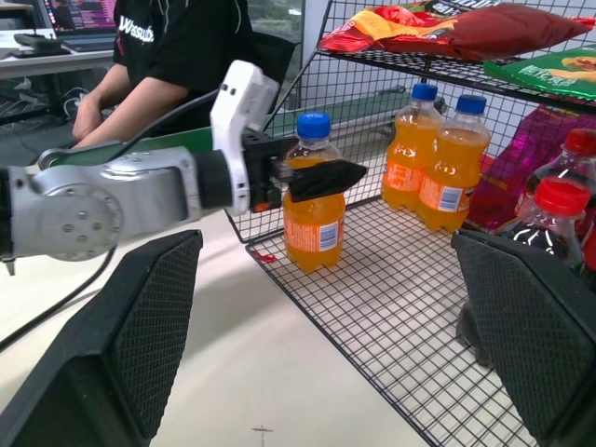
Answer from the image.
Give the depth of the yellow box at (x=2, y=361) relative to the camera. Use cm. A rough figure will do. The camera can't see the yellow box from here.
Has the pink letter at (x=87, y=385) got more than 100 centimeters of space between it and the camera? I can't find the pink letter in this picture.
